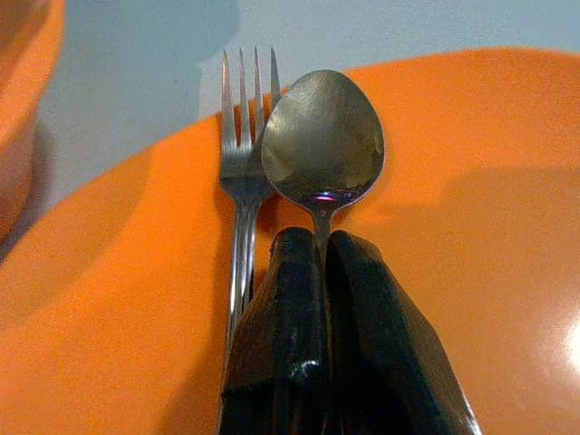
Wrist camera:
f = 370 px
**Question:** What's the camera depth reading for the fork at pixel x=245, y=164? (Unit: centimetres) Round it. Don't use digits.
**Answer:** twelve centimetres

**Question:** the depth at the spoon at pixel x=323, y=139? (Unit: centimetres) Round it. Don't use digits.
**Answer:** twelve centimetres

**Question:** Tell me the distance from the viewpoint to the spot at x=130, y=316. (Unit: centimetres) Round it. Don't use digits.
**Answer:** eleven centimetres

